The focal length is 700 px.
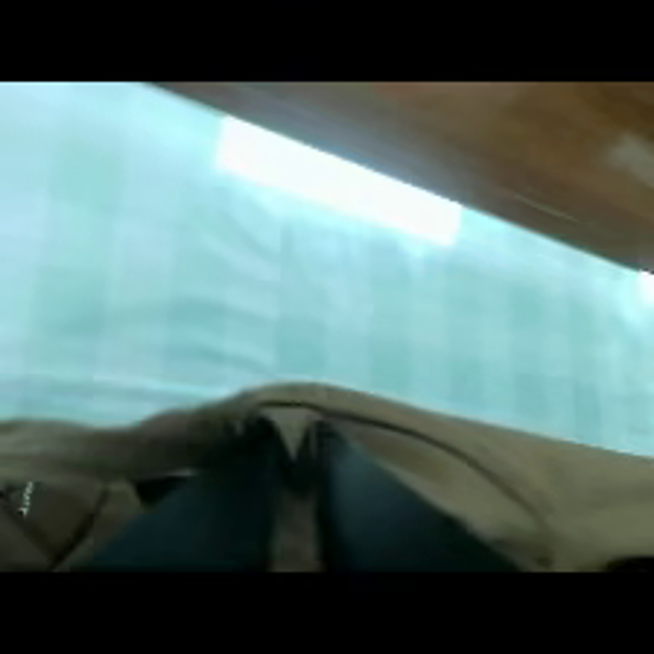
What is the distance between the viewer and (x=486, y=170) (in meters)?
0.647

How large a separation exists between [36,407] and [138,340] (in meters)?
0.070

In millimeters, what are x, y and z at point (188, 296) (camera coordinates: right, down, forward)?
(-72, -26, 437)

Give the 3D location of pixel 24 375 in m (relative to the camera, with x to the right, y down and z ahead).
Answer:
(-0.148, 0.020, 0.372)

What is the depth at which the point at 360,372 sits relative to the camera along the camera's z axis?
1.634 ft

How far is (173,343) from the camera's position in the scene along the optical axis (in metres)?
0.424

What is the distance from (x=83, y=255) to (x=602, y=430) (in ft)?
1.580

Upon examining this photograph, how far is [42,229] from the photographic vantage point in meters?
0.395

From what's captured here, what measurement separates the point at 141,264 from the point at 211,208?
2.62 inches

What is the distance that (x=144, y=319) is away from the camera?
41.7cm

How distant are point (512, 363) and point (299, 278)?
21.6cm

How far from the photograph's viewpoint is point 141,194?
43.4 centimetres

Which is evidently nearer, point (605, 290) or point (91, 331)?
point (91, 331)

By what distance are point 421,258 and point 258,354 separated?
18.0cm

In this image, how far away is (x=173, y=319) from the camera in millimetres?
428

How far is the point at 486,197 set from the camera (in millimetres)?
626

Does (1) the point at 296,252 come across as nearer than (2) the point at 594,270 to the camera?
Yes

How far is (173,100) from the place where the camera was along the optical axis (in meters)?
0.465

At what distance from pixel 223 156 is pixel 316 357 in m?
0.151

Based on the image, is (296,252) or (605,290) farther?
(605,290)

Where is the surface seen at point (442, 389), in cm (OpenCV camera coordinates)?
(10.6, 3.9, 53.8)
